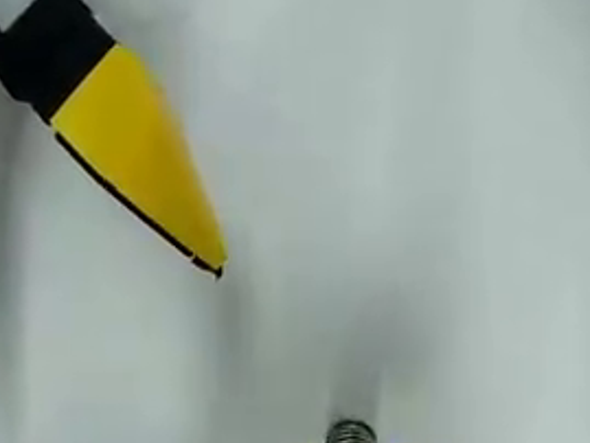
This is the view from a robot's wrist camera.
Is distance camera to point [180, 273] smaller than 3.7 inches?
nope
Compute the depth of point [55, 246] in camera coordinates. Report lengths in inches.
roughly 6.4 inches
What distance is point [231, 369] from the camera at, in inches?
roughly 5.8 inches
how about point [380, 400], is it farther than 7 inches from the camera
nope
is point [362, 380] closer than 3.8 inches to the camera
nope
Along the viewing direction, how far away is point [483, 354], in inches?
roughly 5.5 inches
